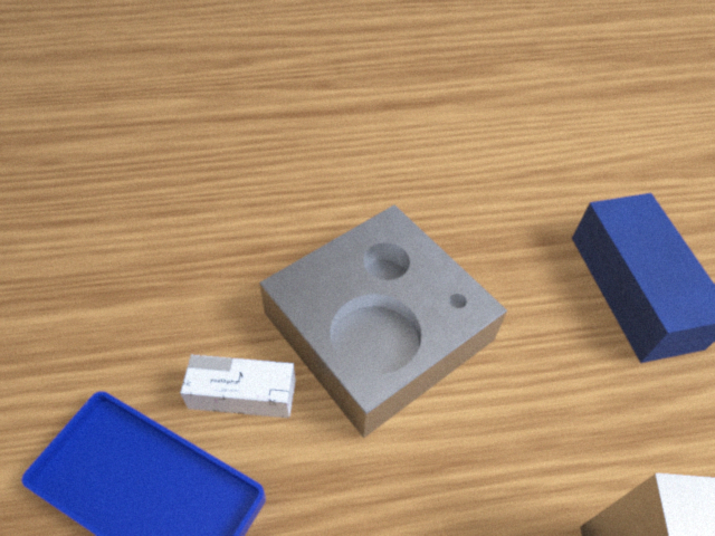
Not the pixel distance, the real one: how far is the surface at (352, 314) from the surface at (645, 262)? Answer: 17.0 centimetres
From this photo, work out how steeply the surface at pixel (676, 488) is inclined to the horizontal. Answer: 0 degrees
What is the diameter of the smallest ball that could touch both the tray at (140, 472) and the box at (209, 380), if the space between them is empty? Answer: 1.6 centimetres
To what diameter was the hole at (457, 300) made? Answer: 1.0 centimetres
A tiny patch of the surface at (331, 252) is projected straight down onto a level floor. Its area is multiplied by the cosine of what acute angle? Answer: 0 degrees
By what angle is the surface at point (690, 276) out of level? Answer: 0 degrees
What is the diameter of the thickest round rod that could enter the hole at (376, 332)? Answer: 4.8 centimetres
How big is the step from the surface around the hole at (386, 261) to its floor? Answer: 1.6 centimetres
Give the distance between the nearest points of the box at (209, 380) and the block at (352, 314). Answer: 1.0 centimetres
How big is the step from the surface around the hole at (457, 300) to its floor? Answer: 0.7 centimetres
